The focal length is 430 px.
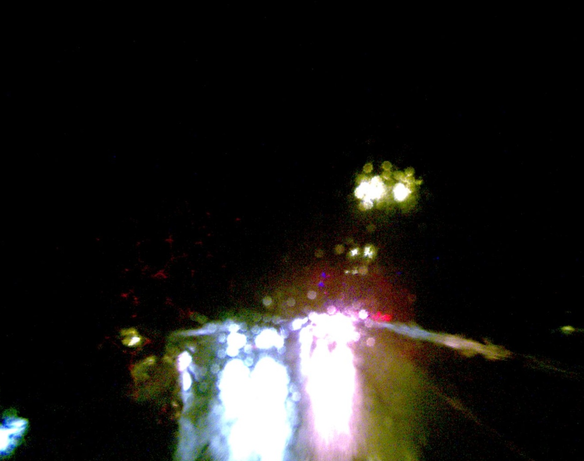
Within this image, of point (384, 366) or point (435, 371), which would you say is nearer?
point (435, 371)

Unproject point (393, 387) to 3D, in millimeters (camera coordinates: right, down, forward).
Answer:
(2204, 3388, 8844)

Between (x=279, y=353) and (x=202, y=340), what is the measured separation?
42.1ft

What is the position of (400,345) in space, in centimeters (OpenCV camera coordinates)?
(493, 519, 1880)

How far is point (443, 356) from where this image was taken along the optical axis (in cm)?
1260

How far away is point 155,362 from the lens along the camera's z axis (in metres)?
6.13

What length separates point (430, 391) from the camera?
810cm

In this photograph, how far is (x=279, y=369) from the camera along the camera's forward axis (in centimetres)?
1276

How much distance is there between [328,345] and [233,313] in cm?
3437

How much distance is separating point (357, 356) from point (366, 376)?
199 inches

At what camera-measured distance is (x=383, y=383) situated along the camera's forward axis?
9.36 meters

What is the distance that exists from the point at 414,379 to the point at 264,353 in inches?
298

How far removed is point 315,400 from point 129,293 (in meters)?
48.3

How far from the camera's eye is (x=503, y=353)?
8.40 m

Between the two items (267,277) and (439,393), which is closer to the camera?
(439,393)

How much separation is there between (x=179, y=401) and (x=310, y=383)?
425 centimetres

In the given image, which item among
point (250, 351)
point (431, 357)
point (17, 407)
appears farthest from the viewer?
point (250, 351)

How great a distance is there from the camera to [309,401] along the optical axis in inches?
307

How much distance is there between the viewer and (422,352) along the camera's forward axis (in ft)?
48.7

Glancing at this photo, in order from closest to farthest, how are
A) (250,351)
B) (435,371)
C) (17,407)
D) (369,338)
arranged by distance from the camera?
1. (17,407)
2. (435,371)
3. (250,351)
4. (369,338)

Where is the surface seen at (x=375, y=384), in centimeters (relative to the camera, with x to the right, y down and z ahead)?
(188, 347, 927)

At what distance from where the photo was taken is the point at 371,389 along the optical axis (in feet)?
28.3
